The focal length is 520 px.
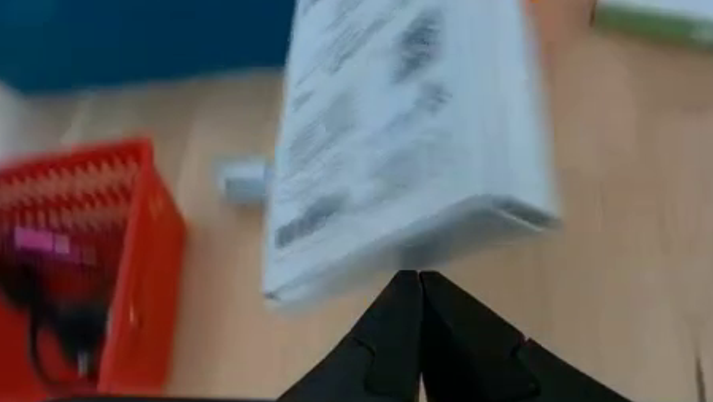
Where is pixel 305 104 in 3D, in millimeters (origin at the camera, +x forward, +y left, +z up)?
(143, 14, 27)

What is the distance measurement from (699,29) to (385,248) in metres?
0.23

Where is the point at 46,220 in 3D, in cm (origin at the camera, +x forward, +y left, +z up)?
(26.3, 15.9, -1.0)

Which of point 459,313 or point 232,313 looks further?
point 232,313

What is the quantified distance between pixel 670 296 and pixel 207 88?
26.1 cm

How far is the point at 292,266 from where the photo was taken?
0.11 m

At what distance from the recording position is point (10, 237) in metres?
0.25

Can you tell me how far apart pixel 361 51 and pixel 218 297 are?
0.15m

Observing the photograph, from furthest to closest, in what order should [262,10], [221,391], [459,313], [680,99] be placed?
[262,10] > [680,99] > [221,391] > [459,313]

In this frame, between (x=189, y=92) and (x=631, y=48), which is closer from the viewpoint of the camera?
(x=631, y=48)

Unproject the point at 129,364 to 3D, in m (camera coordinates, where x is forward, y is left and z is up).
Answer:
(0.191, 0.085, -0.061)

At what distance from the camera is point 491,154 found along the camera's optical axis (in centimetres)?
9.3

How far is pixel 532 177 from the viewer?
0.09 m

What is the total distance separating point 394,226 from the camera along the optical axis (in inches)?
3.86

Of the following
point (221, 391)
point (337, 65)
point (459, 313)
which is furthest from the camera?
point (221, 391)

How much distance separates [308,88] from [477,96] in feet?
0.20

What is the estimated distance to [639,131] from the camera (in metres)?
0.24

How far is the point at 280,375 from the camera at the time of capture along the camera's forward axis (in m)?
0.21

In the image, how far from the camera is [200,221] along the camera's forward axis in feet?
0.86

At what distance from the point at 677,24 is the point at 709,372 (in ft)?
0.53

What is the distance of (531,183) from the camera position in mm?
94

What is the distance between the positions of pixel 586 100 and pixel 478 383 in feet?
0.73
